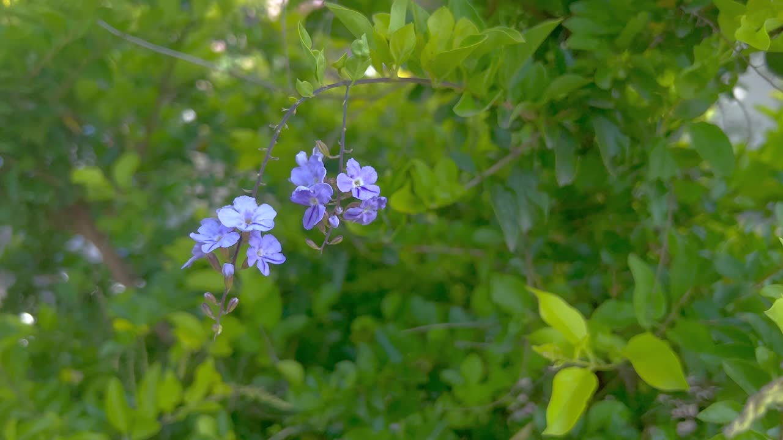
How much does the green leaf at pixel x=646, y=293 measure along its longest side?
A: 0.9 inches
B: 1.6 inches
A

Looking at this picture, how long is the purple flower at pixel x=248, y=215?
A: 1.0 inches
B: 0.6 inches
B

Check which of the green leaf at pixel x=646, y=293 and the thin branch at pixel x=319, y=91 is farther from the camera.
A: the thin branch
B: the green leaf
B

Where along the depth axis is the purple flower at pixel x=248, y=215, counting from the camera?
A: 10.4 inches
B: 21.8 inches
A

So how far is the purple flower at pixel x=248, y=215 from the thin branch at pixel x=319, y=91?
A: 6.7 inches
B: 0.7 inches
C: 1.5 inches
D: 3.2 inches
C

